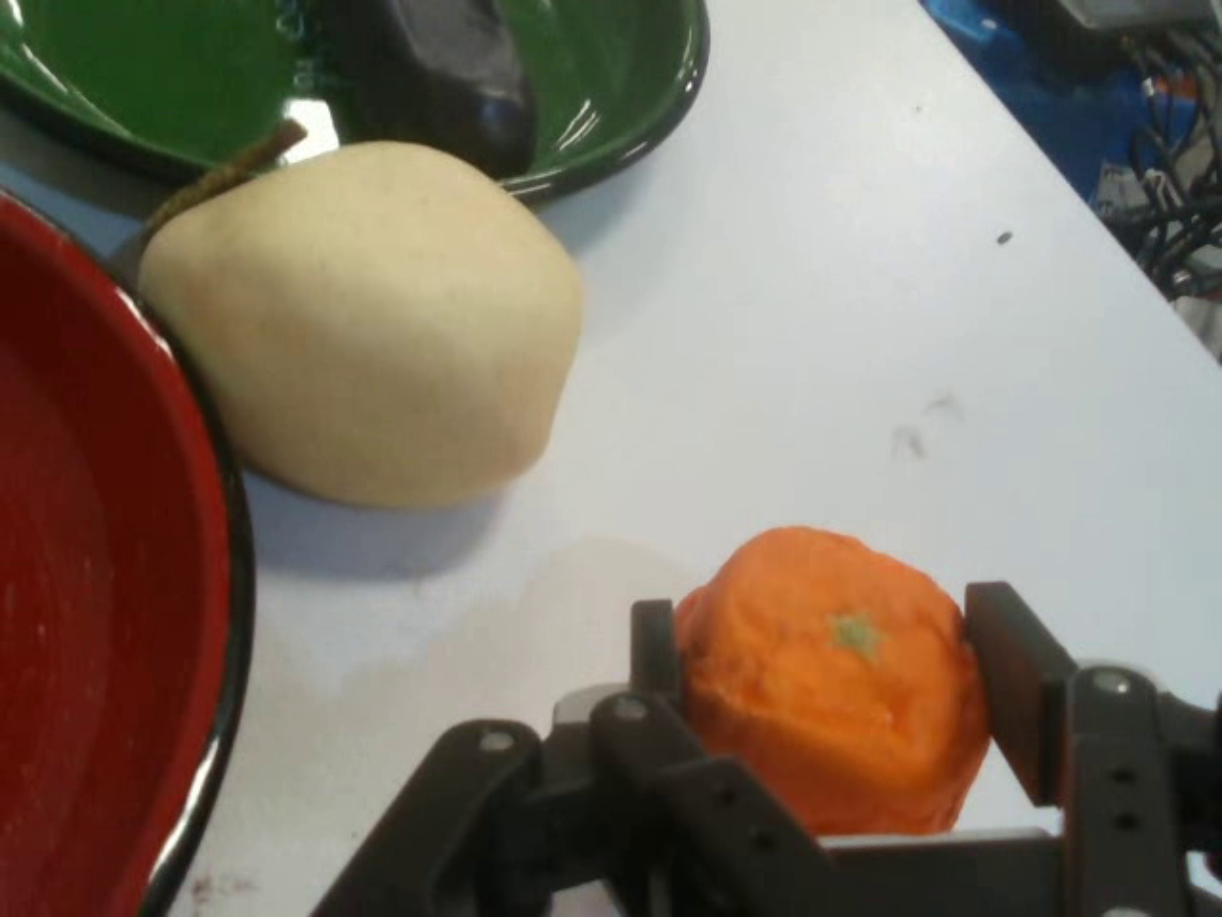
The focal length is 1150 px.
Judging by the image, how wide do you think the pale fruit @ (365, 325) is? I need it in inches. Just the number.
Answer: 3.5
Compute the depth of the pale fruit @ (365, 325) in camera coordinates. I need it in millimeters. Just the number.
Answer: 213
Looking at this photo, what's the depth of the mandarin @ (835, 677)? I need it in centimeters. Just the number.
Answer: 16.3
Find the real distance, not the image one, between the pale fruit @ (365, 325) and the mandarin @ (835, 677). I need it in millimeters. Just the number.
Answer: 107
